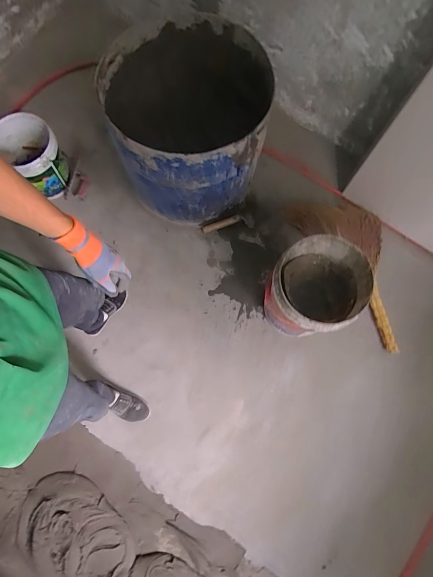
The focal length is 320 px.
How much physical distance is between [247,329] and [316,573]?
91.7 centimetres

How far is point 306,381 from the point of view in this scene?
4.112 feet

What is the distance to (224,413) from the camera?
1.222 m

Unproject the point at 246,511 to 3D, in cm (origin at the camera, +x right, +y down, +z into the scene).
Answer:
(11.3, 83.3, 108.6)

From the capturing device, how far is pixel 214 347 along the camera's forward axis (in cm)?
129.3

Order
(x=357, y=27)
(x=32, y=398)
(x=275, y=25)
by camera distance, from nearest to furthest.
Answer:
(x=32, y=398) → (x=357, y=27) → (x=275, y=25)

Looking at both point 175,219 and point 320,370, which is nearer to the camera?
point 320,370

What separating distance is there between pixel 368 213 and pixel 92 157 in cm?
126.1

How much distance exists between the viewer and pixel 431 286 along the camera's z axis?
131.3 centimetres

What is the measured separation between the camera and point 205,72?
49.83 inches

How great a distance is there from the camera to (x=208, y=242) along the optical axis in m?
1.409

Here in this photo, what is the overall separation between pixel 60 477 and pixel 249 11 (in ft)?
5.970

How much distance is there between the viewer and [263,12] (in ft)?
4.074

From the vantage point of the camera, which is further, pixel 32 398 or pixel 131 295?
pixel 131 295

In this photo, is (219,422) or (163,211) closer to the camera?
(219,422)

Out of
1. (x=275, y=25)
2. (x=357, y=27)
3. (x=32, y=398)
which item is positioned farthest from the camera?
(x=275, y=25)

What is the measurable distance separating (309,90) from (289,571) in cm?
181.9

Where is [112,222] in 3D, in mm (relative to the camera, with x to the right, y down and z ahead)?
(-454, -277, 1398)

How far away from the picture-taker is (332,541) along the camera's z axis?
3.504ft

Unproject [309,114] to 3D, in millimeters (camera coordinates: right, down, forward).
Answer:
(390, -726, 1467)

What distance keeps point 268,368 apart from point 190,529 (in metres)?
0.666

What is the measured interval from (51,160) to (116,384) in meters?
0.897

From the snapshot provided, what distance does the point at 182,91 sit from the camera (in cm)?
132.8
